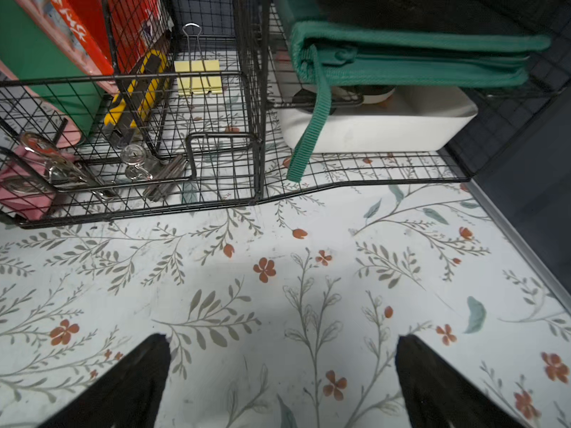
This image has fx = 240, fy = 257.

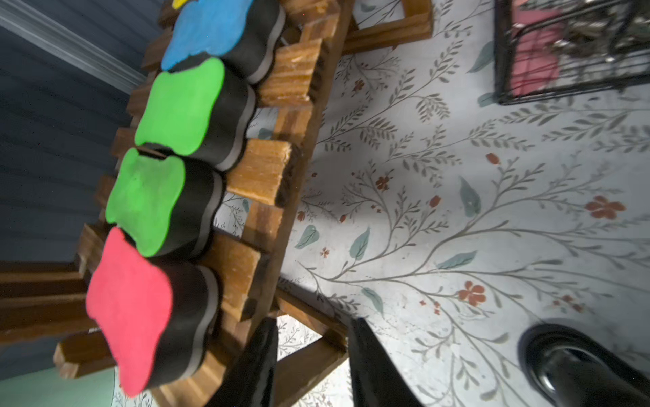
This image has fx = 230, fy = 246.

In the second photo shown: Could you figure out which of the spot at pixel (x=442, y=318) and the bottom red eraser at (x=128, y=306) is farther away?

spot at pixel (x=442, y=318)

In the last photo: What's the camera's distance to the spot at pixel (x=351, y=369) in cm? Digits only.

9.1

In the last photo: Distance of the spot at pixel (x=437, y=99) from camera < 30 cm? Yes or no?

yes

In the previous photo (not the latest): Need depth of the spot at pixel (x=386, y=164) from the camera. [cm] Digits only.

24.9

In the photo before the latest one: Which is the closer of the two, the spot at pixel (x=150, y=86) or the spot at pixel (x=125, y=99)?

spot at pixel (x=125, y=99)

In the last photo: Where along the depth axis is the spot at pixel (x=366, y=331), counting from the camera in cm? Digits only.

8.3

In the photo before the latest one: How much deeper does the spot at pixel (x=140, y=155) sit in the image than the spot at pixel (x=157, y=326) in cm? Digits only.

4.7

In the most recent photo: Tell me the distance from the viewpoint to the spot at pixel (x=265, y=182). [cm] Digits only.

8.7

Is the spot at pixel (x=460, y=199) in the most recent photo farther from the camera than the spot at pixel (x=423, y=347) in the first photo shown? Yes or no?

yes

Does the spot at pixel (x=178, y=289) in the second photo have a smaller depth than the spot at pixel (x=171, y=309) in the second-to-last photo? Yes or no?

yes

